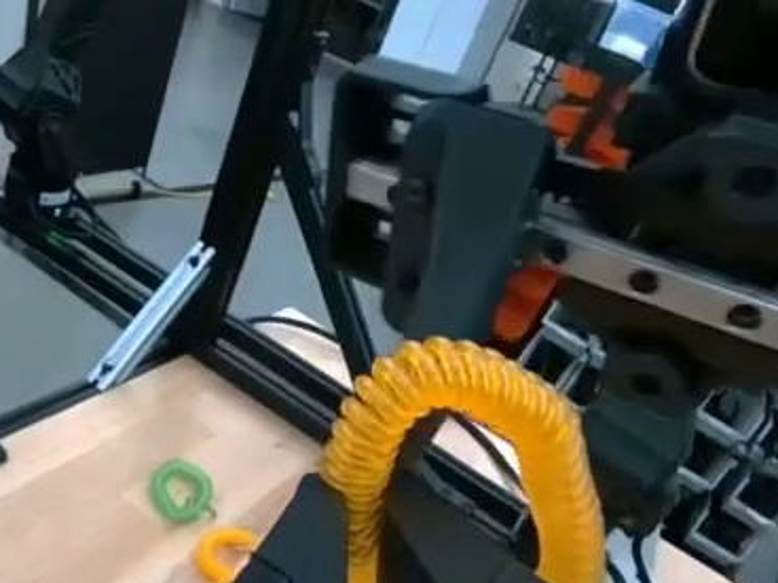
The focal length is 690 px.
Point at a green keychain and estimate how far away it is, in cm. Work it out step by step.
Position in the image: (189, 510)
Opposite edges: (151, 493), (212, 493)
Apparent size = 212 - 151 = 61 px
Real size ≈ 4.4 cm
Distance = focal length * real size / apparent size = 690 * 4.4 / 61 = 49.8 cm
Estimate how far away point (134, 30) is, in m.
2.625
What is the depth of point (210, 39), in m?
3.343
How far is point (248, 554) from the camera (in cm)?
46.6
